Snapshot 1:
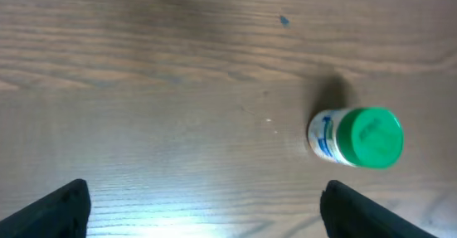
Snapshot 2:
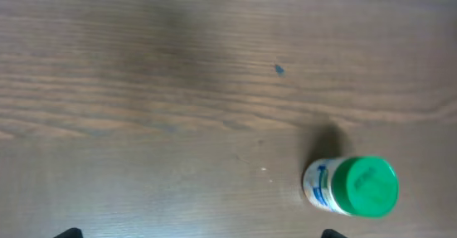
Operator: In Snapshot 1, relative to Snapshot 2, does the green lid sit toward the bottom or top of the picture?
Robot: top
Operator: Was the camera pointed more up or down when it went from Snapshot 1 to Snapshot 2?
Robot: up
